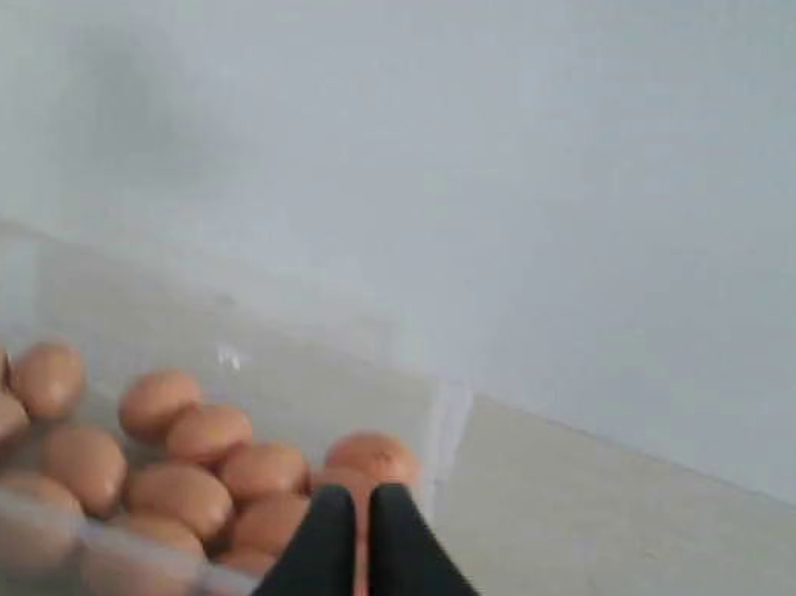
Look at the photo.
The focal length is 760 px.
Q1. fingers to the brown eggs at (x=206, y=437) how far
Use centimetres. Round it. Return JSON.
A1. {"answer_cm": 33}

